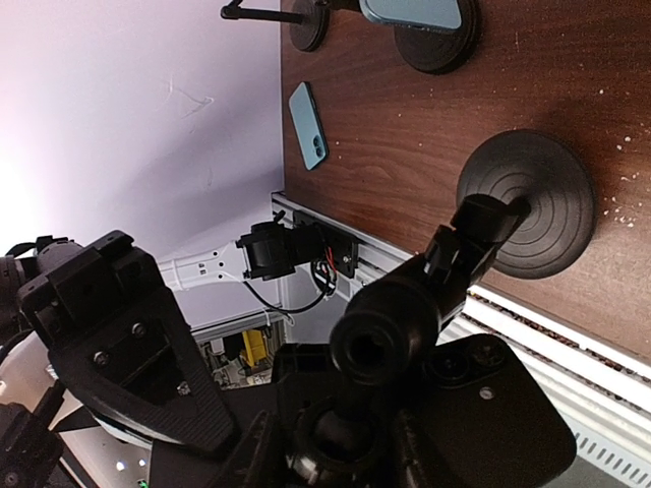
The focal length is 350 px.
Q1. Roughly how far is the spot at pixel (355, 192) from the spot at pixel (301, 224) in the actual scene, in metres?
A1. 0.172 meters.

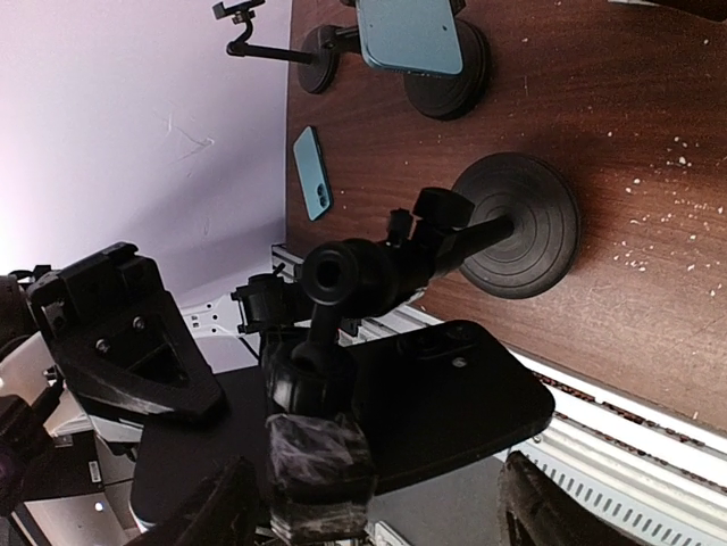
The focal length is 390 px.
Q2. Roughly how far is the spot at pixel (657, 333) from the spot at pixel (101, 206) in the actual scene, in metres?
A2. 0.786 meters.

